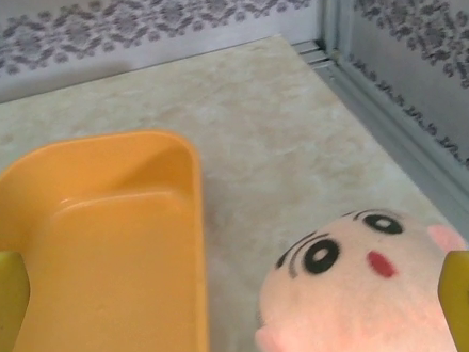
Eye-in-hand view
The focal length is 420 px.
Before approaching the pink plush doll near (349, 299), the arm must first move 5.6 cm to the right and 9.4 cm down.
Measured against the claw, the orange plastic tub near (99, 211) lies left.
For the fingertips to be even with the orange plastic tub near (99, 211), the arm must advance 22.7 cm.
